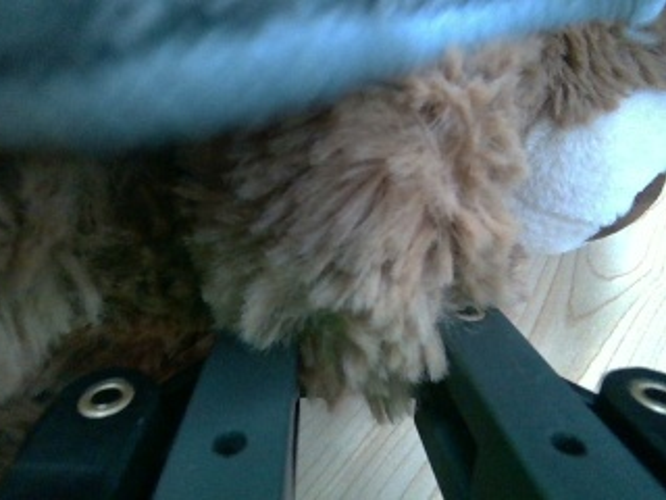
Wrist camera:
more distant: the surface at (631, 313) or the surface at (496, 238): surface at (631, 313)
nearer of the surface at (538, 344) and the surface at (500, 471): surface at (500, 471)
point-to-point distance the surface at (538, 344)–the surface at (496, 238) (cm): 10
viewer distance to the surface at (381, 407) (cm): 7
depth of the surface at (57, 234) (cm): 7
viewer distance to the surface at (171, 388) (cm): 7
